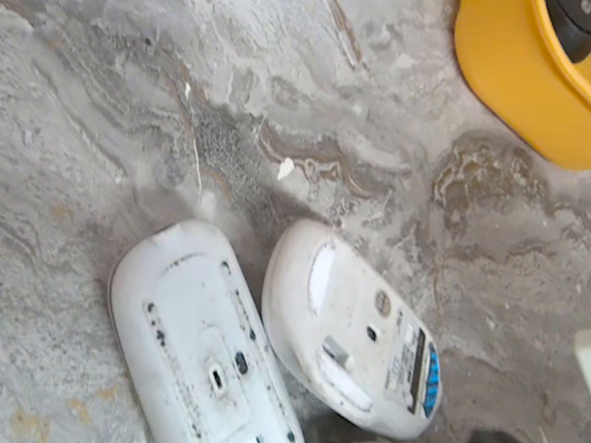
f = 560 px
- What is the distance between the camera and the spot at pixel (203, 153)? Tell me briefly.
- 25.2 centimetres.
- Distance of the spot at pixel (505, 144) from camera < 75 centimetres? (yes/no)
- Yes.
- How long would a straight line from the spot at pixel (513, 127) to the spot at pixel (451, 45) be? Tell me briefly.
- About 6.1 centimetres, straight-line.
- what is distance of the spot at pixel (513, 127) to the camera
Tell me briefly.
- 38.1 centimetres.
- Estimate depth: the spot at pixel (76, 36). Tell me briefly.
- Its depth is about 21.9 centimetres.
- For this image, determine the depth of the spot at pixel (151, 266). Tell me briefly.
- The spot at pixel (151, 266) sits about 20.4 centimetres away.
